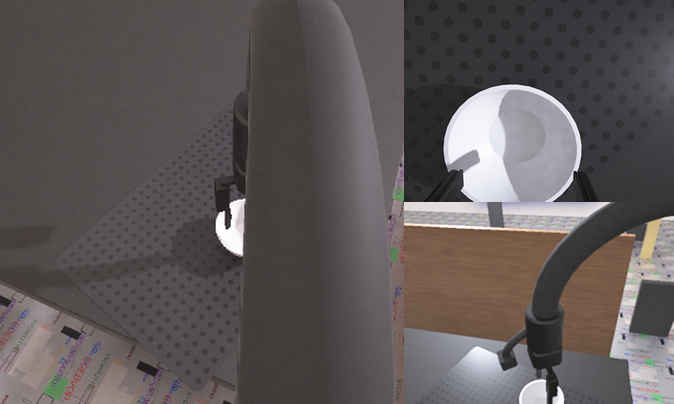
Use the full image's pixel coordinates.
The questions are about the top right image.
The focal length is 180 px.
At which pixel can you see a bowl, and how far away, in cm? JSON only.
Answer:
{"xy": [513, 145], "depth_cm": 15.5}

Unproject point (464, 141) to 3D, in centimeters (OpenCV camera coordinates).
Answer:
(-5.6, 3.0, 13.6)

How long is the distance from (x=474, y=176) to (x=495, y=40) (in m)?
0.108

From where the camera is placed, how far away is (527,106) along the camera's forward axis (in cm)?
14.6

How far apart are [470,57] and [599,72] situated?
107 mm

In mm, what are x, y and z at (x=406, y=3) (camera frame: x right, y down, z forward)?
(-100, -74, 137)

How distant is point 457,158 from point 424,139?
48 millimetres

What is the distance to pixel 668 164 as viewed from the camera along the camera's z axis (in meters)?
0.168

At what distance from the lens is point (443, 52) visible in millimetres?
144

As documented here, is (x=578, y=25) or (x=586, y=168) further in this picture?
(x=586, y=168)

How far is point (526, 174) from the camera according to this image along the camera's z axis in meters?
0.152

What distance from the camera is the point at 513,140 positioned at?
15.4 cm

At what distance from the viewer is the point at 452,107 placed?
152mm

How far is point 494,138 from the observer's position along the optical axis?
0.503ft

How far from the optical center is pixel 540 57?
147 mm

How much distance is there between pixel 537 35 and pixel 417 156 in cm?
14.7
